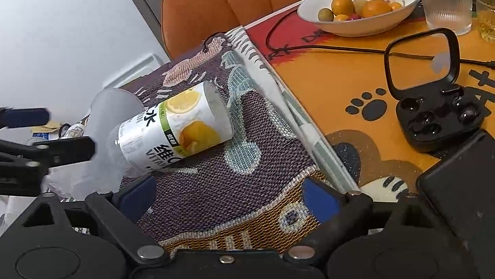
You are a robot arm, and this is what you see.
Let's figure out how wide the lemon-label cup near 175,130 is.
about 2.2 inches

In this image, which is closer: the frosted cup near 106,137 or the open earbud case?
the open earbud case

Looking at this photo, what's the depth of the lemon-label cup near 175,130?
about 8.9 inches

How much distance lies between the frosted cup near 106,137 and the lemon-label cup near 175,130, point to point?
about 4.4 inches

